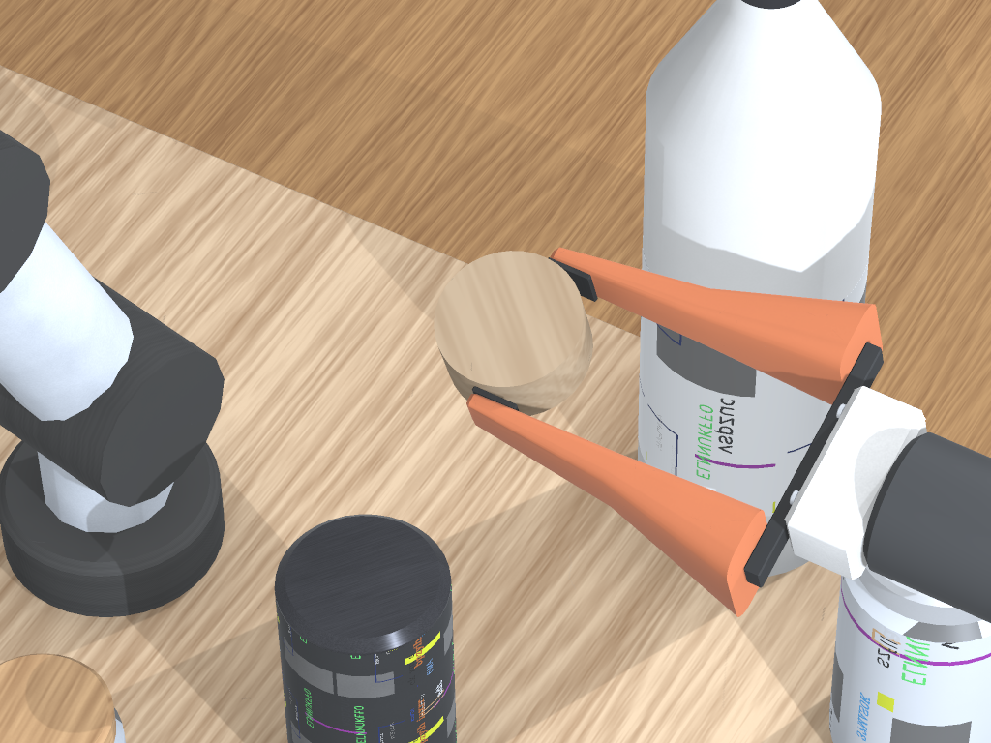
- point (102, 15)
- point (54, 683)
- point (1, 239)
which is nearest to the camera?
point (1, 239)

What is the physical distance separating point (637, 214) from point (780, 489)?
3.317 ft

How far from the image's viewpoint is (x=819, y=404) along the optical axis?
1.574 metres

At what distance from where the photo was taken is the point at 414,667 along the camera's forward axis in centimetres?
149.1

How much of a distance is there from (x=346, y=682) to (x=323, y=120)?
1.209 m

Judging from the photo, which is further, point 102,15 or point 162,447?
point 102,15

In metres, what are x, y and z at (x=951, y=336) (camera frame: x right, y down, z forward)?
(0.288, -0.022, 2.531)

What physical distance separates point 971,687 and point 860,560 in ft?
0.728

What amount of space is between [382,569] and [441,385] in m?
0.231

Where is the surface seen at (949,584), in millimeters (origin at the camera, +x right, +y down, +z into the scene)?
(146, 68, 1285)

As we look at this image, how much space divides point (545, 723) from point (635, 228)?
1026 mm

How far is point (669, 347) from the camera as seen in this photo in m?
1.560

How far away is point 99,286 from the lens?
1539 millimetres

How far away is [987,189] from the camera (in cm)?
261.4

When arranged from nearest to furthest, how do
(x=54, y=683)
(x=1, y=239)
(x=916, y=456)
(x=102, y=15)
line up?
(x=916, y=456)
(x=1, y=239)
(x=54, y=683)
(x=102, y=15)

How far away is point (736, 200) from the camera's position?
147.7 centimetres

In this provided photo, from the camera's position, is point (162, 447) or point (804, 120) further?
point (162, 447)

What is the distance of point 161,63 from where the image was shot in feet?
8.858

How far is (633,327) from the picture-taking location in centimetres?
253.9

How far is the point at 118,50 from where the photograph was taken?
270.8 centimetres

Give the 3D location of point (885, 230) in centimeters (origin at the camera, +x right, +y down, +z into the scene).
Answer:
(25.2, -9.1, 259.1)

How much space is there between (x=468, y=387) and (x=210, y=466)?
31.6 cm
